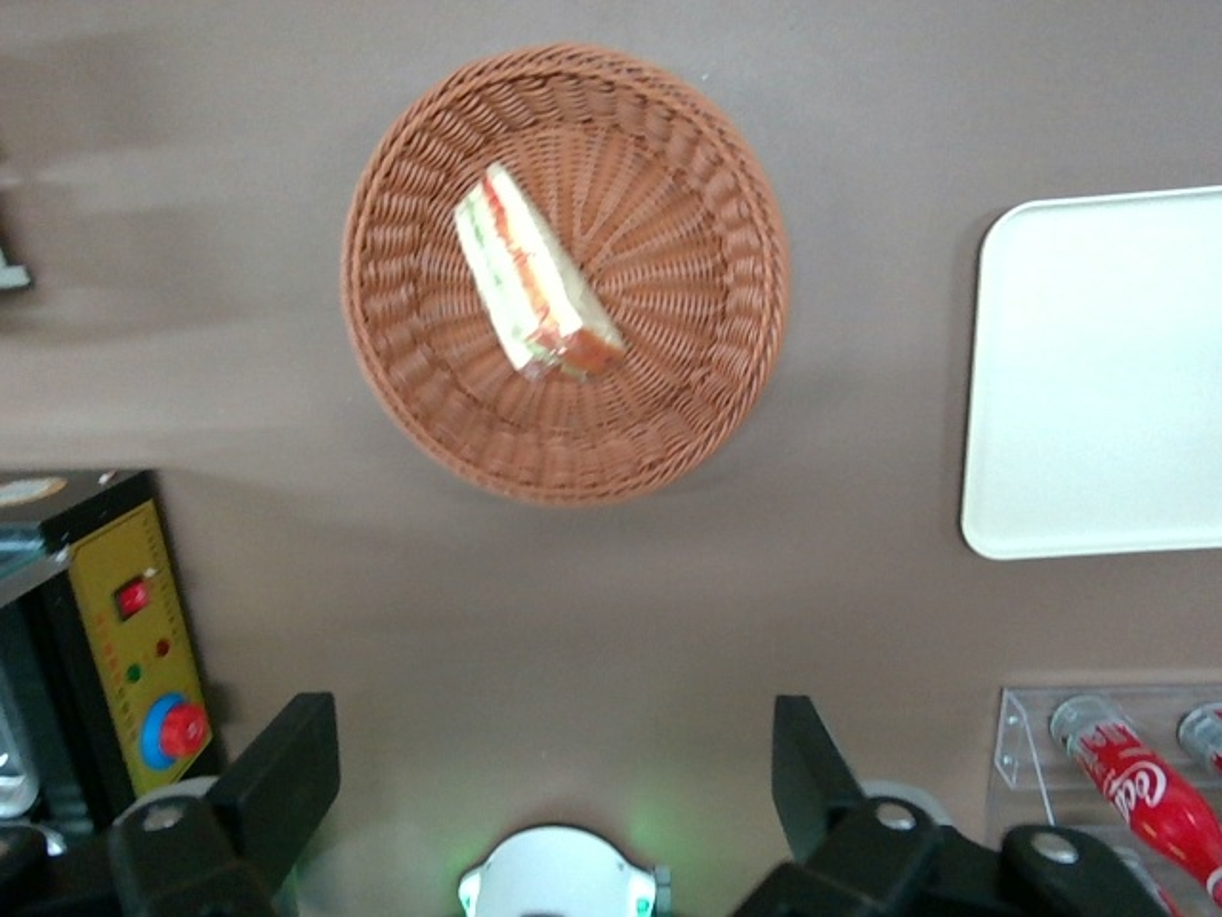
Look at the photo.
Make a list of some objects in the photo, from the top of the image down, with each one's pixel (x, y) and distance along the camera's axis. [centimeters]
- brown wicker basket: [661, 203]; 50.4 cm
- wrapped sandwich: [543, 312]; 42.6 cm
- white tray: [1095, 425]; 55.4 cm
- black and yellow machine: [102, 698]; 54.6 cm
- clear plastic container: [1033, 778]; 65.5 cm
- red soda bottle: [1154, 799]; 52.4 cm

